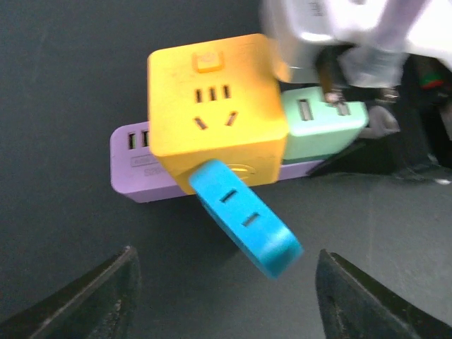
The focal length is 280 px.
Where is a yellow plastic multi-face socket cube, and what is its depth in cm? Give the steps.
Pixel: (215, 106)
Opposite edges: (151, 126), (282, 105)
Size in pixels = √((282 − 151)² + (126 − 105)²) = 133 px
Physical size ≈ 5.8 cm
Distance = focal length × physical size / size in pixels = 280 × 5.8 / 133 = 12.2 cm
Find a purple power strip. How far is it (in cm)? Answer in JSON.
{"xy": [140, 178], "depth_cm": 17.5}
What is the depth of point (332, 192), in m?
0.197
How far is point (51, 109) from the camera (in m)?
0.236
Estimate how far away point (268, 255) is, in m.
0.107
